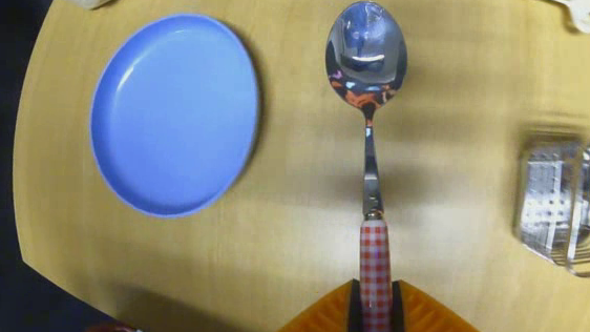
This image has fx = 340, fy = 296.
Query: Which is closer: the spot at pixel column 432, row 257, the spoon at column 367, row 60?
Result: The spoon at column 367, row 60.
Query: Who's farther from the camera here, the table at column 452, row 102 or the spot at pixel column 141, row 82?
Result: That's the spot at pixel column 141, row 82.
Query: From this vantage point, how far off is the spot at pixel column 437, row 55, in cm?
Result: Looks like 26.9 centimeters.
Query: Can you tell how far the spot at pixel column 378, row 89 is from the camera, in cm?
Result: Somewhere near 14.8 centimeters.
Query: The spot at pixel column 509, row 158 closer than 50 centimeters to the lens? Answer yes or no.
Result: yes
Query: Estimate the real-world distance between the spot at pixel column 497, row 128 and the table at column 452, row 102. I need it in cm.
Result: I get 4.8 centimeters.
